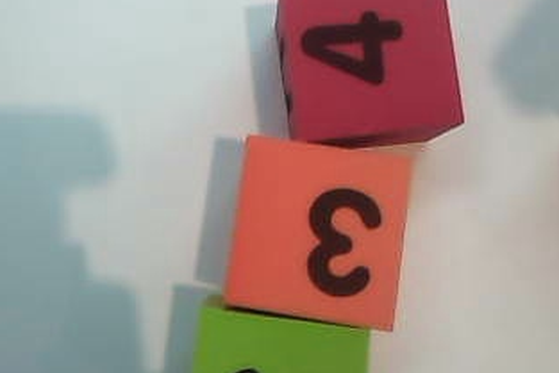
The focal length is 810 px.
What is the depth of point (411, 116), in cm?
24.3
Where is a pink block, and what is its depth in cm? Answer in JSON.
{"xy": [368, 75], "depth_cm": 24.6}
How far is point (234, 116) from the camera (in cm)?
29.7
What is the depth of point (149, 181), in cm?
29.5
